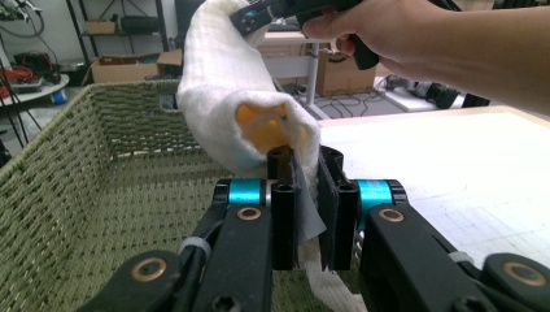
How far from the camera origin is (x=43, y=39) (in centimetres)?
256.9

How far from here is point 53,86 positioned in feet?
7.490

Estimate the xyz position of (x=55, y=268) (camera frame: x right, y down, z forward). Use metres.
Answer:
(-0.200, 0.102, 0.253)

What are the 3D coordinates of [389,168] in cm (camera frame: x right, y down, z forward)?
(18.1, 1.9, 44.5)

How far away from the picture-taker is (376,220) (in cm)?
6.8

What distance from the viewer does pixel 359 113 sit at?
2286mm

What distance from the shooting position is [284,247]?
0.265 ft

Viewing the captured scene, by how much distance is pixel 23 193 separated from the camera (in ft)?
0.726

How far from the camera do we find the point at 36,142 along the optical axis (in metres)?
0.247

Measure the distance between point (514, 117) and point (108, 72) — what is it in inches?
101.47

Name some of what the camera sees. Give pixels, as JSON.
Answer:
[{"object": "towel", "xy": [221, 98]}]

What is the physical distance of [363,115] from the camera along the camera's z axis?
2.270 m

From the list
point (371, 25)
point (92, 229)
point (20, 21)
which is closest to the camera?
point (371, 25)

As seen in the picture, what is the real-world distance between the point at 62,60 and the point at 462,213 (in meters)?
3.390

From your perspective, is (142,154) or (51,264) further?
(142,154)

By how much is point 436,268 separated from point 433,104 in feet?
8.967

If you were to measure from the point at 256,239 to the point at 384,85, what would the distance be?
3002 mm

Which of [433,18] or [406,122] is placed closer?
[433,18]
